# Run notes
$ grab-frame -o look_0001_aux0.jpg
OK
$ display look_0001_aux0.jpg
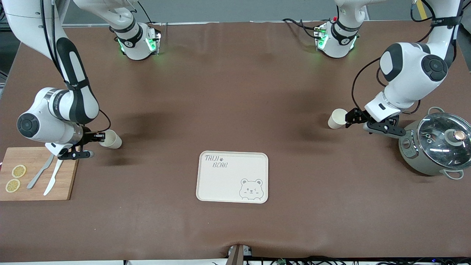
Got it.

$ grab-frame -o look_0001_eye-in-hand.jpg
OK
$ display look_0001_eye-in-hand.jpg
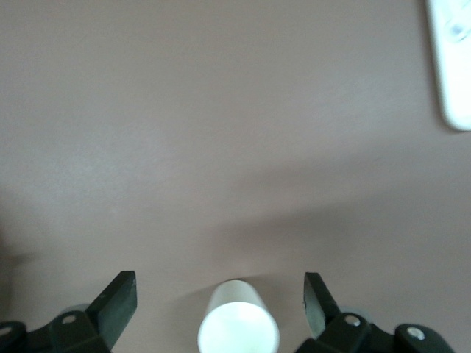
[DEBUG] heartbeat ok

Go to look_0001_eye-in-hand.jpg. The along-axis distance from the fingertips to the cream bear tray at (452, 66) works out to 8.8 inches.
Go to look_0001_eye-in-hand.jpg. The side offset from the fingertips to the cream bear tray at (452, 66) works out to 11.5 inches to the right.
